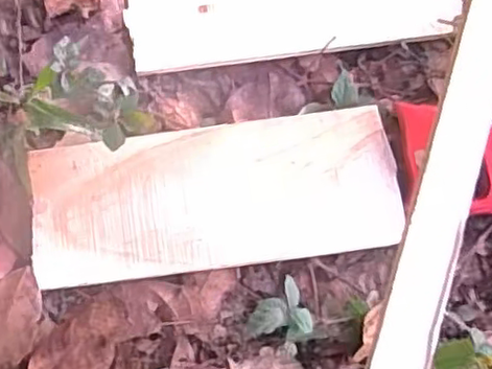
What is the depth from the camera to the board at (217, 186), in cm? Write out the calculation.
Opposite edges: (31, 222), (396, 174)
Physical size across the view ≈ 31.3 cm
Size in the image = √((396 - 31)² + (222 - 174)²) = 368 px
Focal length ≈ 680 px
Depth = focal length × physical size / size in the image = 680 × 31.3 / 368 = 57.8 cm
